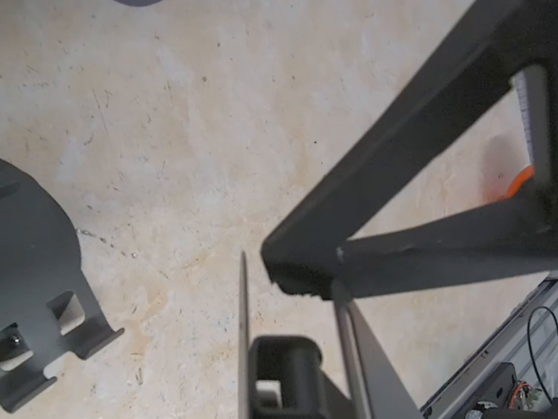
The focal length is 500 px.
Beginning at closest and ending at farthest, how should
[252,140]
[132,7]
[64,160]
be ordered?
[64,160] → [132,7] → [252,140]

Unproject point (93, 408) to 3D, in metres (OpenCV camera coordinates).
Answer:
(-0.092, 0.093, 0.228)

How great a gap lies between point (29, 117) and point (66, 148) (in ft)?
0.07

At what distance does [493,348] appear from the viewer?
527 mm

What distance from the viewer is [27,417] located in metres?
0.21

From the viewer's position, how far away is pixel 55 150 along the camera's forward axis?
238mm

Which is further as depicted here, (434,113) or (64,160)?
(64,160)

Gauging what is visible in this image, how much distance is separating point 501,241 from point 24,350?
19.2 centimetres

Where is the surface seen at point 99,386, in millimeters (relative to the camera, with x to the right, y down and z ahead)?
(-90, 84, 232)

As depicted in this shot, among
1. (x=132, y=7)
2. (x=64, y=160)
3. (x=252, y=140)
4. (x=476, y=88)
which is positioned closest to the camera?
(x=476, y=88)

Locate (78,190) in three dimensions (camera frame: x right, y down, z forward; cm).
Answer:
(-10.0, -0.8, 24.3)

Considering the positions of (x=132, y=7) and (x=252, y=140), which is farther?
(x=252, y=140)

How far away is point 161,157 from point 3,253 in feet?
0.35

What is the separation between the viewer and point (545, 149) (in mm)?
103

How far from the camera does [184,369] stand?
268 mm

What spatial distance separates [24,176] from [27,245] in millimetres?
27

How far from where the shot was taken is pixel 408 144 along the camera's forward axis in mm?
98

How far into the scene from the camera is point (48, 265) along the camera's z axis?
20.8cm

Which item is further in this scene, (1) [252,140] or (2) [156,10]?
(1) [252,140]

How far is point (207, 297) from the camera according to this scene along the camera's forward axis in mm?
287

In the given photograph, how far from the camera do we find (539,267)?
4.70 inches

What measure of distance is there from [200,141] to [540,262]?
0.713ft

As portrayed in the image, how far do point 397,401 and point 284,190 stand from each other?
0.821 ft
